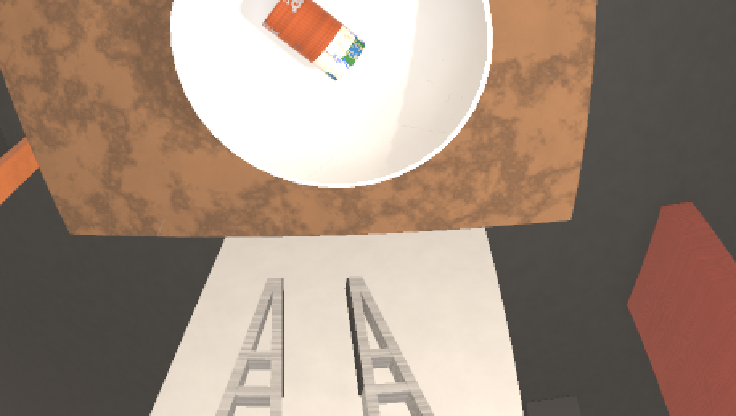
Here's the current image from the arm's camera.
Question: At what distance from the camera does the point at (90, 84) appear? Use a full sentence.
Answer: Looking through the camera, the point at (90, 84) is about 0.330 metres away.

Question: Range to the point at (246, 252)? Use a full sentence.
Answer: The range from the camera to the point at (246, 252) is 0.901 metres.

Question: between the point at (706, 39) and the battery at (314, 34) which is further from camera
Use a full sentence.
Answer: Of the point at (706, 39) and the battery at (314, 34), the camera is farther from the point at (706, 39).

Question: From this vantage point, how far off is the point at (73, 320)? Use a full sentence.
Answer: The distance between the lens and the point at (73, 320) is 1.963 metres.

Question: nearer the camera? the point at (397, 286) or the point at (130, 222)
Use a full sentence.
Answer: Checking the point at (397, 286) against the point at (130, 222), the one with less depth is the point at (130, 222).

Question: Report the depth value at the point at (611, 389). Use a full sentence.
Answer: Measured from the camera, the point at (611, 389) is 2.127 metres away.

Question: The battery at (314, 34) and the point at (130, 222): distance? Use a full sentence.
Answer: Measured point to point, the battery at (314, 34) and the point at (130, 222) are 0.275 metres apart.

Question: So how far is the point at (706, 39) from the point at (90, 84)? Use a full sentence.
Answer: The 3D distance between the point at (706, 39) and the point at (90, 84) comes to 1.521 metres.

